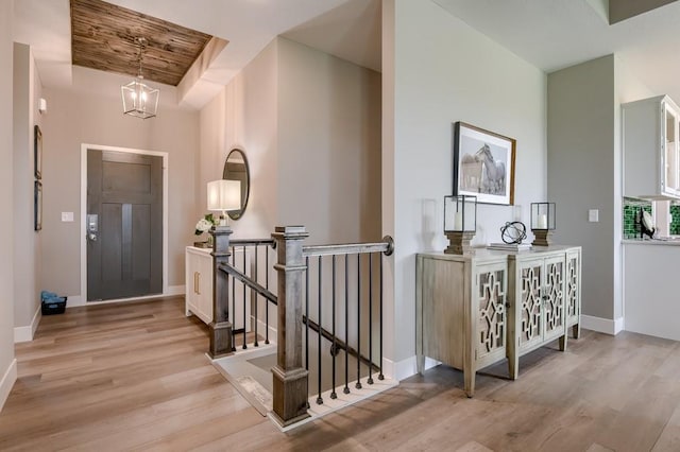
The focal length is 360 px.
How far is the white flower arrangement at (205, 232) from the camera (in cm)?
387.5
